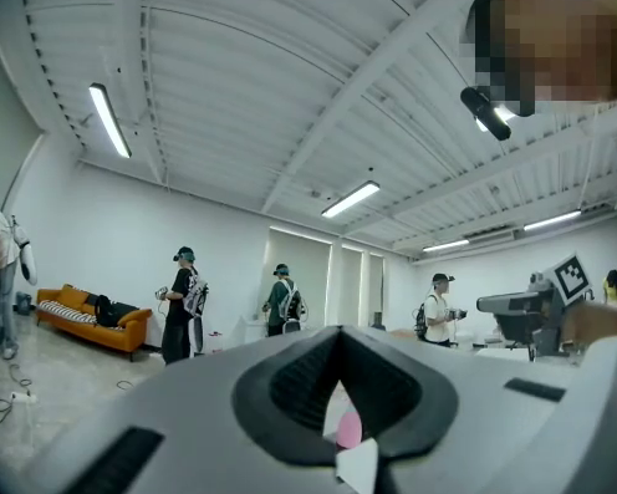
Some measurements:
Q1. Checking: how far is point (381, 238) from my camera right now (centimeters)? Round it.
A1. Point (381, 238) sits about 448 cm away.

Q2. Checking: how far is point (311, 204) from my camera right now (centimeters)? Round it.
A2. Point (311, 204) sits about 324 cm away.

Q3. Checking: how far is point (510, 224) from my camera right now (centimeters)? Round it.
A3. Point (510, 224) sits about 263 cm away.

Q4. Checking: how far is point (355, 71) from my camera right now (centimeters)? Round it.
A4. Point (355, 71) sits about 104 cm away.

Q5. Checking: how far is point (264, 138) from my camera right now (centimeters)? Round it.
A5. Point (264, 138) sits about 187 cm away.

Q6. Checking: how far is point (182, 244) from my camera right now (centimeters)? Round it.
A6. Point (182, 244) sits about 279 cm away.

